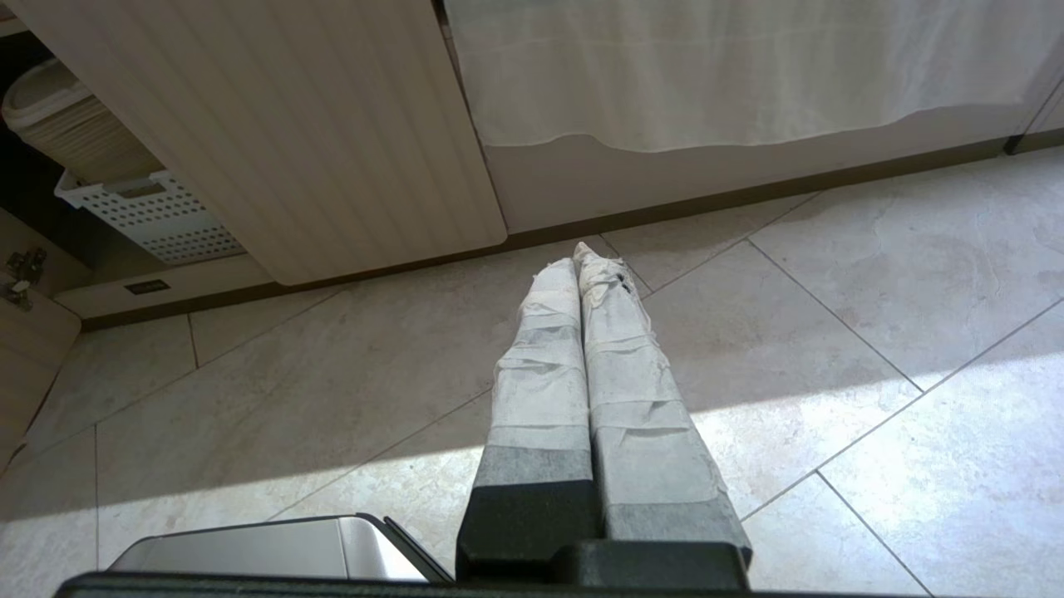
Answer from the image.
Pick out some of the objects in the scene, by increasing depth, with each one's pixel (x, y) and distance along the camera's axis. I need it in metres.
1. white curtain: [650, 75], 0.672 m
2. beige cabinet door: [330, 138], 0.703 m
3. beige lidded container: [52, 111], 0.733 m
4. white plastic basket: [156, 212], 0.869 m
5. beige cabinet door: [35, 343], 0.893 m

